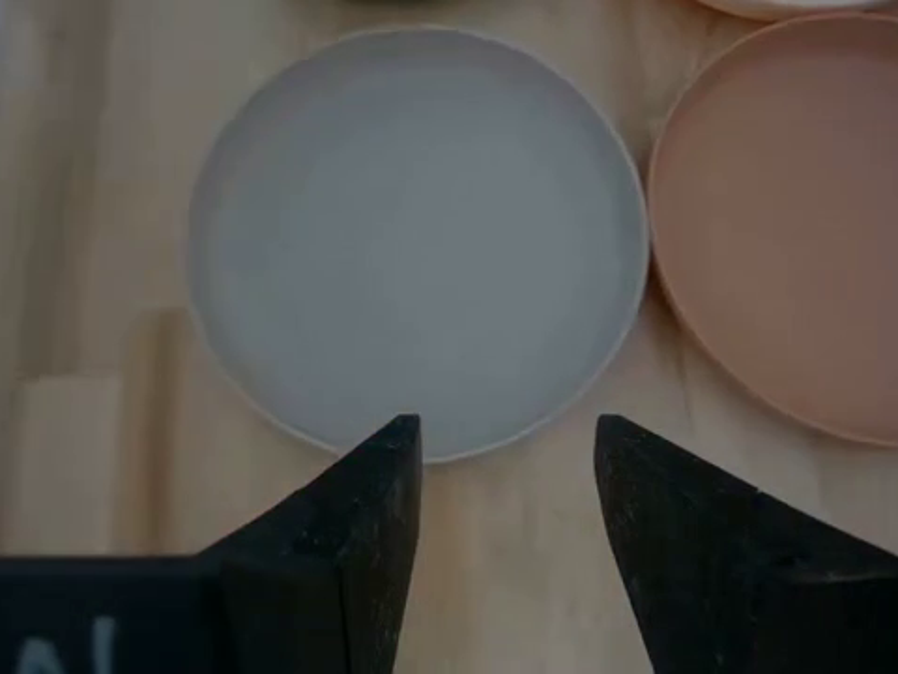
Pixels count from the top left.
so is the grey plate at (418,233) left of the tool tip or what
Yes.
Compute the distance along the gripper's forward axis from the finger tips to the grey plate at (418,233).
6.4 inches.
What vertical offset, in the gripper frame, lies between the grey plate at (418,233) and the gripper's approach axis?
0.4 inches up.
